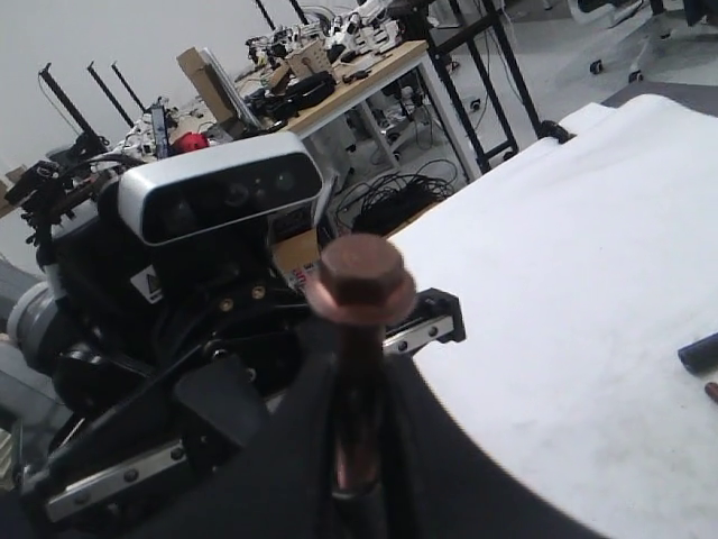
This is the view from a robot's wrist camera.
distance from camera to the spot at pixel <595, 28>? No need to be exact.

approx. 3386 millimetres

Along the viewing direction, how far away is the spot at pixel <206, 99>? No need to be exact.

approx. 1973 millimetres

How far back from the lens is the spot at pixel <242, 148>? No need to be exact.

approx. 202 millimetres

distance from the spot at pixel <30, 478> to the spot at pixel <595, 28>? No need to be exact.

approx. 3830 millimetres

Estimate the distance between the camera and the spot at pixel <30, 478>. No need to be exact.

approx. 171 millimetres

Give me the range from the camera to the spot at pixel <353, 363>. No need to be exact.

approx. 101 millimetres

